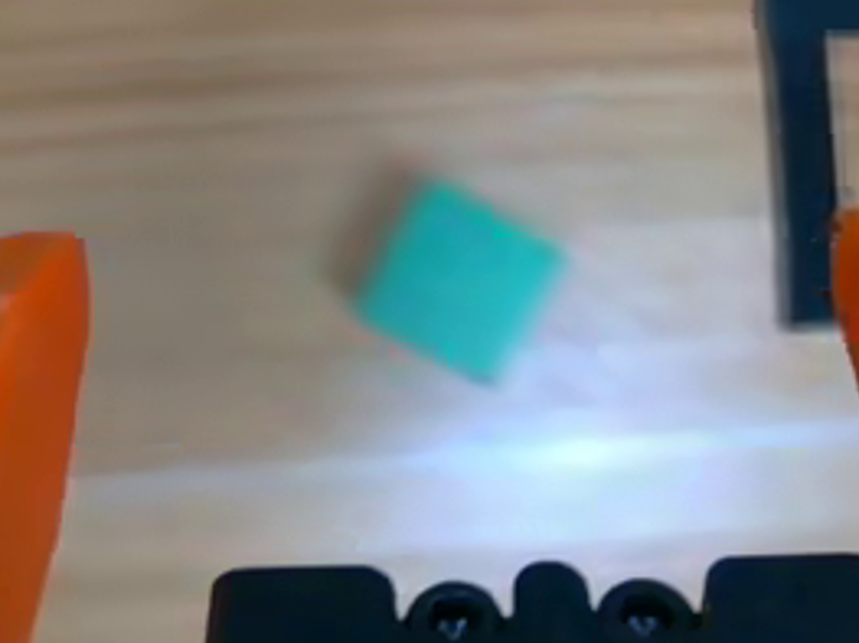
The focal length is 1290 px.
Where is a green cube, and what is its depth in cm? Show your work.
Pixel: (458, 285)
Endpoints: (386, 241), (532, 322)
Size in the image = √((532 − 386)² + (322 − 241)²) = 167 px
Actual size ≈ 4.2 cm
Distance from the camera = focal length × actual size / size in the image = 1290 × 4.2 / 167 = 32.4 cm
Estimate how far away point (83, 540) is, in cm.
35.8
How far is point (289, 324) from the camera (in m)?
0.362
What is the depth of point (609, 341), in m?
0.366
